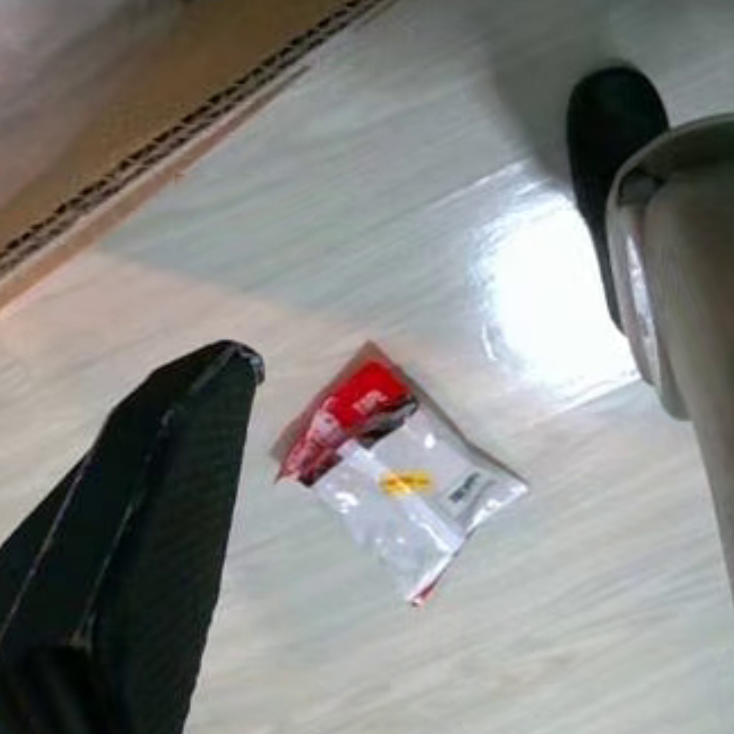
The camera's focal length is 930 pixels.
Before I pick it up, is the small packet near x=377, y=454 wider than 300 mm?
no
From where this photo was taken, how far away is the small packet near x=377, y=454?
26.0 in
